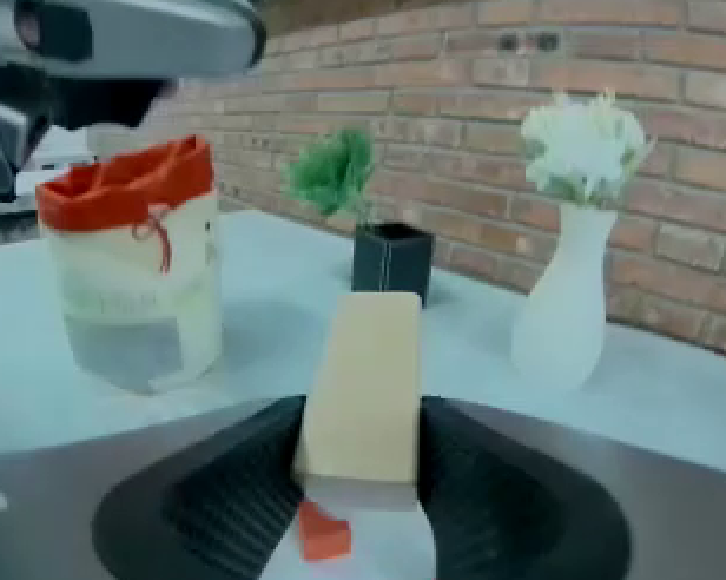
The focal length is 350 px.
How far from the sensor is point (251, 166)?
1100 mm

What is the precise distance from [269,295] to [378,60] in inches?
22.32

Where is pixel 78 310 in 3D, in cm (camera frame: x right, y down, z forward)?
(-25.5, 2.6, 27.7)

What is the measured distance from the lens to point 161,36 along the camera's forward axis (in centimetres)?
8.8

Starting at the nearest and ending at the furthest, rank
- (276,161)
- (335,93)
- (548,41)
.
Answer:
(548,41) → (335,93) → (276,161)

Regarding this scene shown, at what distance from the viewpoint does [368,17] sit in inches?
26.41

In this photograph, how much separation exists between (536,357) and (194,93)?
154.0 centimetres

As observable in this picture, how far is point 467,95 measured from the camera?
1.946ft

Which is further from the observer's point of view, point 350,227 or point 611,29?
point 350,227

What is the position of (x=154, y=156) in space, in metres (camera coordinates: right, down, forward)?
(-0.235, -0.142, 0.348)

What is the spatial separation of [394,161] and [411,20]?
0.31 metres

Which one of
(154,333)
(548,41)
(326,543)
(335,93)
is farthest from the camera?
(335,93)

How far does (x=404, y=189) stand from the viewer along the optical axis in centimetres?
74.5

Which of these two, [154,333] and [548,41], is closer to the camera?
[154,333]

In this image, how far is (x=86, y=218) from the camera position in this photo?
235 mm

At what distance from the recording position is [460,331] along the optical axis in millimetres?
497

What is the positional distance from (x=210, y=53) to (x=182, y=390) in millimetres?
328

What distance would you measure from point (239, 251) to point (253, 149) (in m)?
0.51

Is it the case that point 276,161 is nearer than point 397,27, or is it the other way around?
point 397,27

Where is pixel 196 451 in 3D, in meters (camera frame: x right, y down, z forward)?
(-0.037, 0.038, 0.076)

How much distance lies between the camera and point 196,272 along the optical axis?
1.051ft

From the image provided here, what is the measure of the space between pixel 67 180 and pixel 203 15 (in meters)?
0.34

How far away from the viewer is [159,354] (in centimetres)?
31.6
